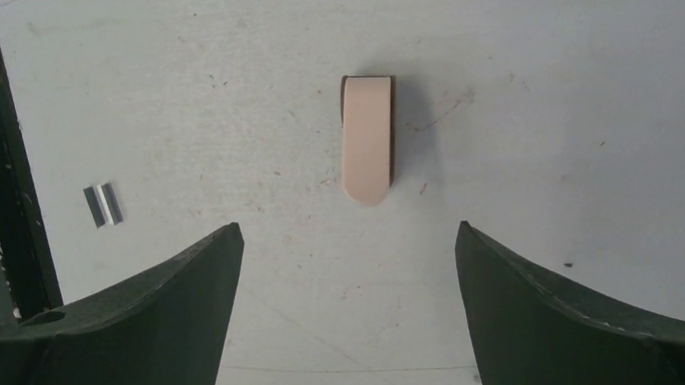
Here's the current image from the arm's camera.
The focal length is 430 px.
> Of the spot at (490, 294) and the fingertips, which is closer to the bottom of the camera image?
The spot at (490, 294) is nearer the bottom of the camera image than the fingertips.
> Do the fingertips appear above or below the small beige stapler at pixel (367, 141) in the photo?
The fingertips appear below the small beige stapler at pixel (367, 141) in the photo.
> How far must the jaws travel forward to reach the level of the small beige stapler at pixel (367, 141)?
0.063 m ahead.
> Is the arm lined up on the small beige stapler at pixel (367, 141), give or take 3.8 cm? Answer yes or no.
Yes.
